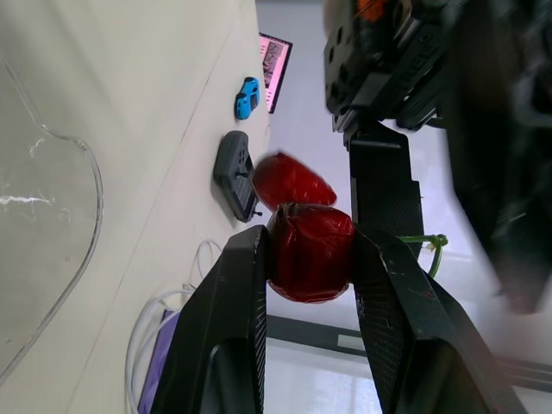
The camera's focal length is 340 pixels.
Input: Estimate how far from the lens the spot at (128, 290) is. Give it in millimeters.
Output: 314mm.
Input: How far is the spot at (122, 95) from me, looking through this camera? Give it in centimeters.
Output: 27.4cm.
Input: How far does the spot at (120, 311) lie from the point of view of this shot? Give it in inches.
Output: 12.0in.
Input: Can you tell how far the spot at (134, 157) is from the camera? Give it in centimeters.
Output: 30.0cm.
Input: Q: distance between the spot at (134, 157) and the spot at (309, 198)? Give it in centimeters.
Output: 23.6cm.
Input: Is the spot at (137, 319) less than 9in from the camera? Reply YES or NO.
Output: NO.
